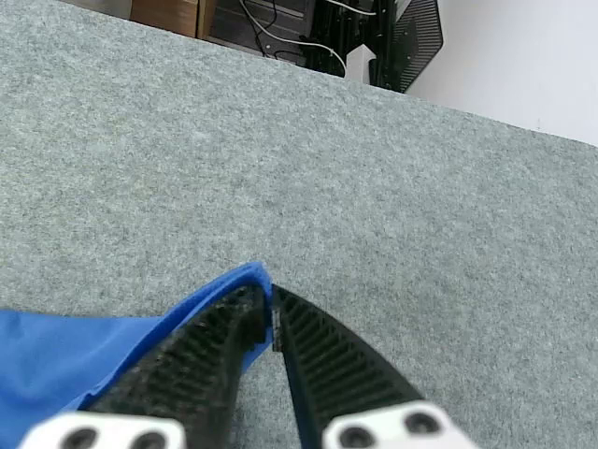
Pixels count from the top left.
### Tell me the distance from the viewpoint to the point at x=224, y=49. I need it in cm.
39.9

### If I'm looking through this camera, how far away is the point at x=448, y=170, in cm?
40.3

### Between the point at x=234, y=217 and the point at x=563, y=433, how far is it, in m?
0.314

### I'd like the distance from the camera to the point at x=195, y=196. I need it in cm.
34.6

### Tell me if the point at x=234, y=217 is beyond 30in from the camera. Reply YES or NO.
NO

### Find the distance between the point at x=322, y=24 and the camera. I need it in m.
1.139

